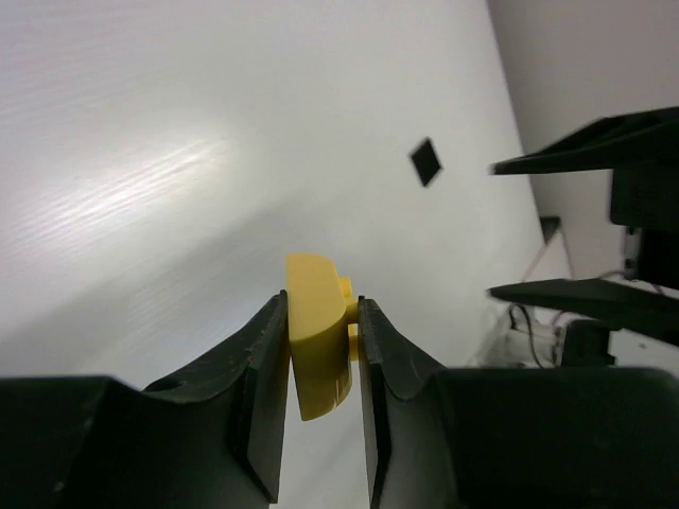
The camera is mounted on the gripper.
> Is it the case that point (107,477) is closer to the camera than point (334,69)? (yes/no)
yes
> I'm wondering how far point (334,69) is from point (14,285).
about 0.333 meters
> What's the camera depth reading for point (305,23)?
about 0.399 meters
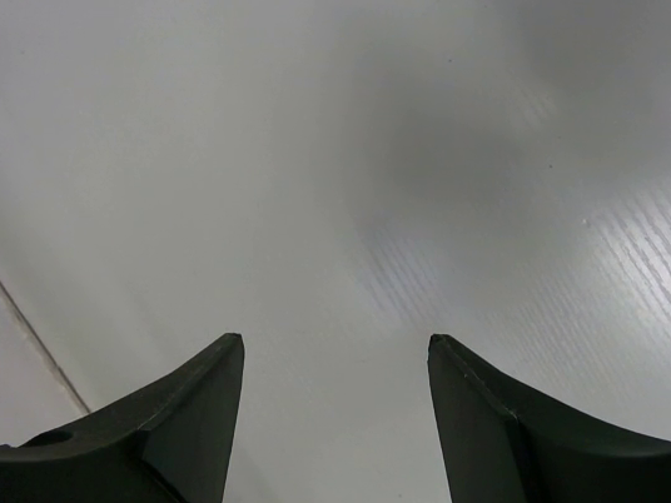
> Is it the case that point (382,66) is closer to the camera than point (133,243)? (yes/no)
yes
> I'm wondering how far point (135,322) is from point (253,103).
about 0.188 meters
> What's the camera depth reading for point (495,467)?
about 0.085 meters
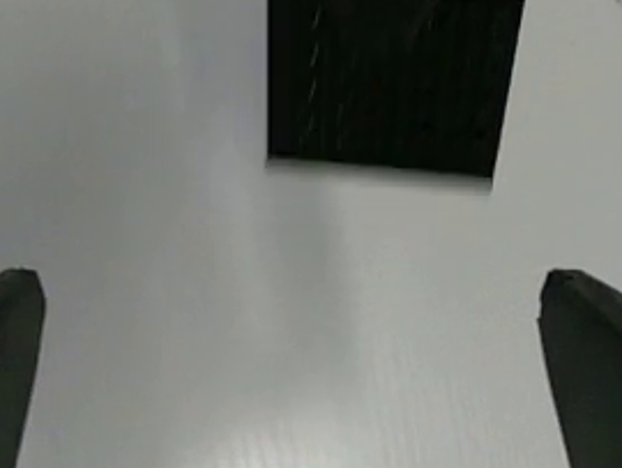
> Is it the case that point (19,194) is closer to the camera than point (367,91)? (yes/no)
no
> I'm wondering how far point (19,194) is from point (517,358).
about 0.196 meters
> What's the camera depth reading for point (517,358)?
about 0.353 meters
